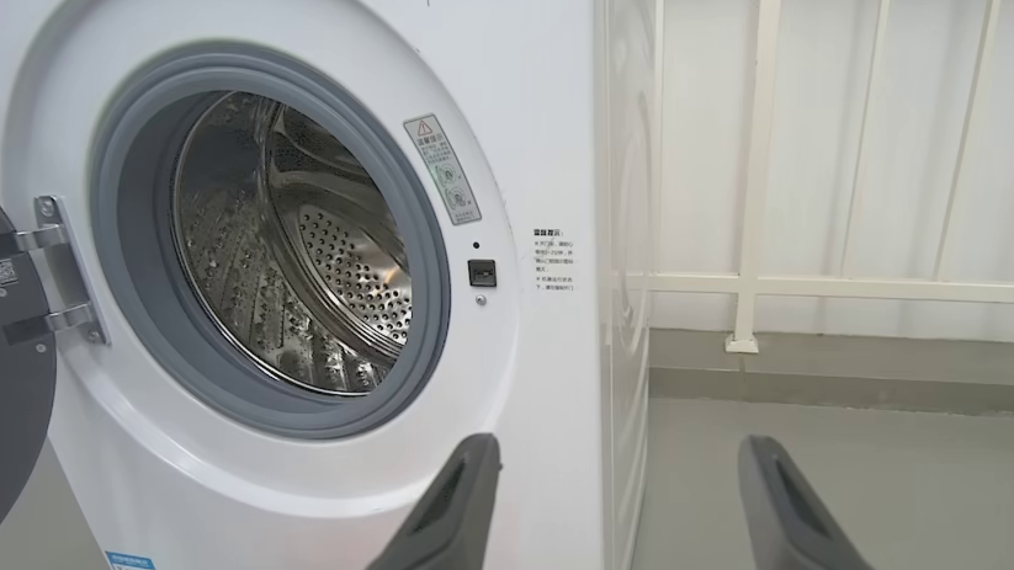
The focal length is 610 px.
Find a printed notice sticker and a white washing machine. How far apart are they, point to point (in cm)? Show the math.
Printed notice sticker: pixel (428, 134), depth: about 43.9 cm
White washing machine: pixel (126, 73), depth: about 45.6 cm
Offset in the image plane: about 24.8 cm
Depth offset = 45.6 - 43.9 = 1.7 cm
Total distance = sqrt(offset in the image plane^2 + depth offset^2) = sqrt(24.8^2 + 1.7^2) = 24.9 cm
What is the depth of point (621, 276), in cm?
53.3
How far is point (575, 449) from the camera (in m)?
0.496
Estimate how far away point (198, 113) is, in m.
0.509
